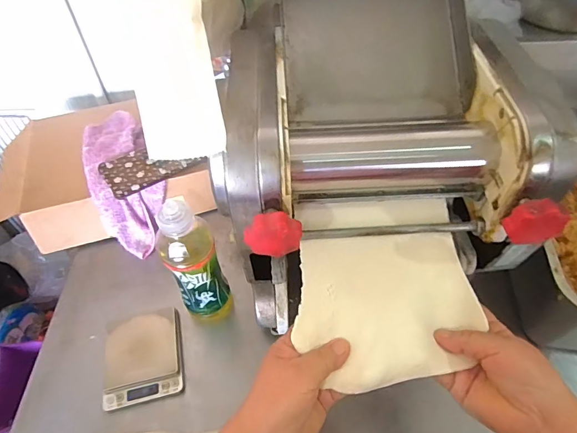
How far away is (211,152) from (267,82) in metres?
0.09

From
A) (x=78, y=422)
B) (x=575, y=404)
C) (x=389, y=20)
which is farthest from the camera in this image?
(x=78, y=422)

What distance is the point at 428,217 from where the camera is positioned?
0.40 metres

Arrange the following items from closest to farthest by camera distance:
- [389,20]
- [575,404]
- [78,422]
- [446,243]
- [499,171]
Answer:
1. [575,404]
2. [499,171]
3. [446,243]
4. [389,20]
5. [78,422]

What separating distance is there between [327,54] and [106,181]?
1.378 feet

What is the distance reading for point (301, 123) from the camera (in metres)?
0.40

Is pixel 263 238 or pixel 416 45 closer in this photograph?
pixel 263 238

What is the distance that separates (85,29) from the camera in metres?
0.75

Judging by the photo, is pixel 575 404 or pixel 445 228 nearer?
pixel 575 404

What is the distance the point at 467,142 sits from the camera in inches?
14.16

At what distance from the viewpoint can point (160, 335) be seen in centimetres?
56.2

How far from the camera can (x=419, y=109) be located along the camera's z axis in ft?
1.33

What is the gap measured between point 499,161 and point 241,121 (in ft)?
0.72

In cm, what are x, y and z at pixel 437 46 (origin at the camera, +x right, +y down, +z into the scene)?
(15.6, -17.9, 41.2)

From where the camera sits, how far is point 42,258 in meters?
0.91

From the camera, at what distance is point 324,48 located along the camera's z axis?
1.369ft

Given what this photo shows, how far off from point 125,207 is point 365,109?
43.7 centimetres

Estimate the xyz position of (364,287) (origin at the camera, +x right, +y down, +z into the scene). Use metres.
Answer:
(0.071, 0.066, 0.366)

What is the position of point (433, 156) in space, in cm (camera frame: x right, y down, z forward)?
(13.2, -5.5, 35.7)

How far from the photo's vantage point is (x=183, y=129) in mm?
318

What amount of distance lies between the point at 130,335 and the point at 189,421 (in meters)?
0.14

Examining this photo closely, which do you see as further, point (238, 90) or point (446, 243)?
point (446, 243)

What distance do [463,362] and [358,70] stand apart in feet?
0.98
